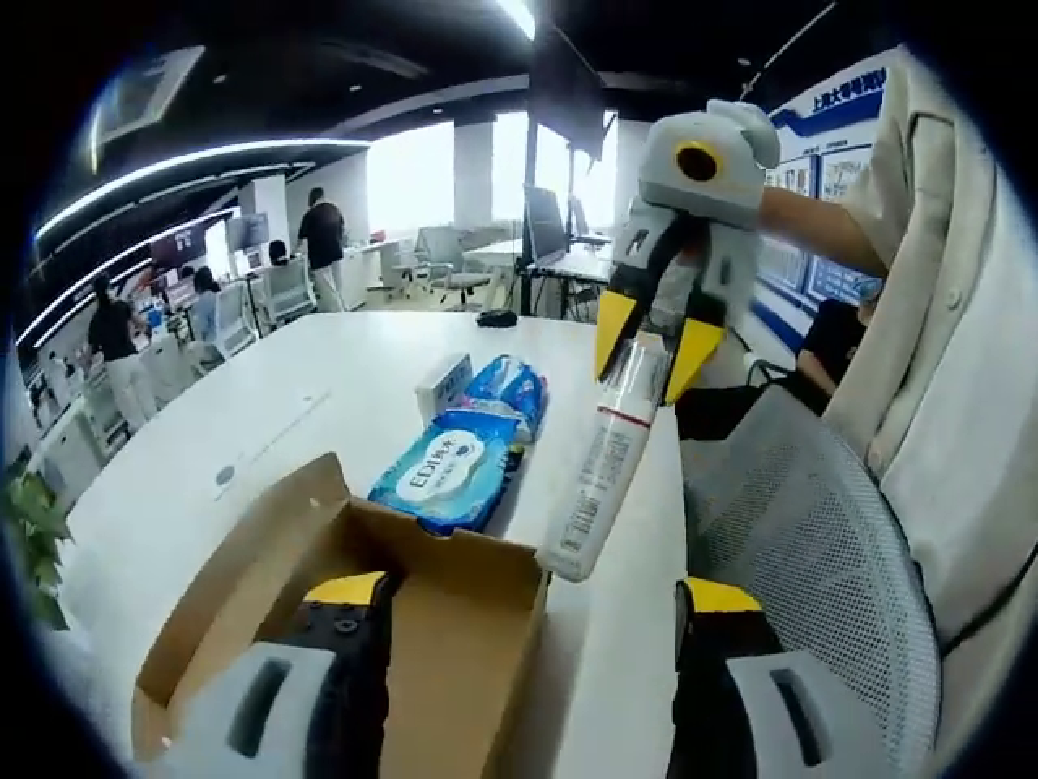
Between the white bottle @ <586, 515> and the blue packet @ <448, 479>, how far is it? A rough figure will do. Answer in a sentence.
My estimate is 19 centimetres.

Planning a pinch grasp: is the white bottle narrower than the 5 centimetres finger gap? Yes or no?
Yes.

